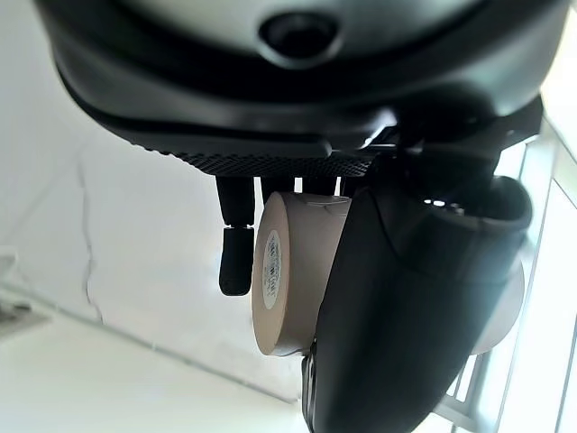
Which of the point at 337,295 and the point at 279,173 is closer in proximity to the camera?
the point at 337,295

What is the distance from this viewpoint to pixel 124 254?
26.64 inches

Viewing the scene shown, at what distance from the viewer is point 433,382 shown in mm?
66

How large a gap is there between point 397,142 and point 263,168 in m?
0.05

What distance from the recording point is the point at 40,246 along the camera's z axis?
60.4 cm

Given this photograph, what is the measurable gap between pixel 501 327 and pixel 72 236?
0.80 metres

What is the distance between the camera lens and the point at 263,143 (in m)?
0.06

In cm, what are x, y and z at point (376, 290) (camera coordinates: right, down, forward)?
(1.7, 1.4, 6.3)

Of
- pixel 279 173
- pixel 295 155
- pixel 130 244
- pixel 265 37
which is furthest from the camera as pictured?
pixel 130 244

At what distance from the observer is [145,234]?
0.70 meters

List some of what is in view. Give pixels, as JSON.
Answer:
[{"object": "cup", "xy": [288, 271]}]

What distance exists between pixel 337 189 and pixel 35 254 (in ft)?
2.48

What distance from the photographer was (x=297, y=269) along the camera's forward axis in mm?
88

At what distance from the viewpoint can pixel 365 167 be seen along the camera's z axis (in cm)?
9.3

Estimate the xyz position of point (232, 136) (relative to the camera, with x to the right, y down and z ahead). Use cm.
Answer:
(-1.5, -2.0, 6.1)

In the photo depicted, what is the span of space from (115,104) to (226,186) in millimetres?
84

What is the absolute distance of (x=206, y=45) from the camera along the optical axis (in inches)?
1.80

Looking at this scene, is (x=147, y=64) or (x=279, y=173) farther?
(x=279, y=173)
